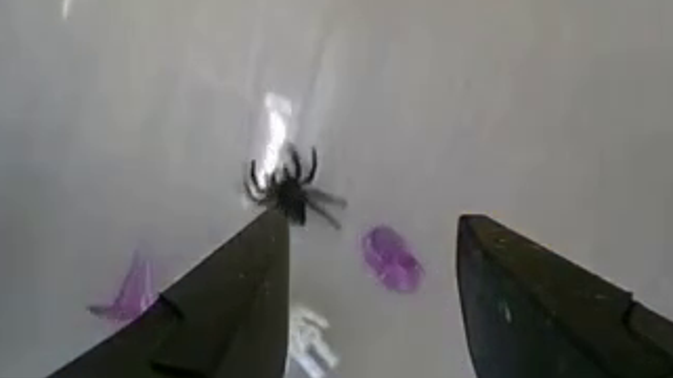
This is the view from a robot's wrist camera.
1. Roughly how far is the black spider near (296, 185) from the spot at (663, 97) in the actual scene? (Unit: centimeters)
Approx. 15.2 cm.
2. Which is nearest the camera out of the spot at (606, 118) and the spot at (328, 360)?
The spot at (328, 360).
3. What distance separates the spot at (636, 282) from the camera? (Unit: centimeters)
Approx. 26.1 cm.
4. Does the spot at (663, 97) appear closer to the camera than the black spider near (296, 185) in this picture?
No.
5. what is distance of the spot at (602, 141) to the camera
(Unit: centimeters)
Approx. 25.8 cm.
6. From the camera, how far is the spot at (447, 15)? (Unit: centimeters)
Approx. 23.9 cm.
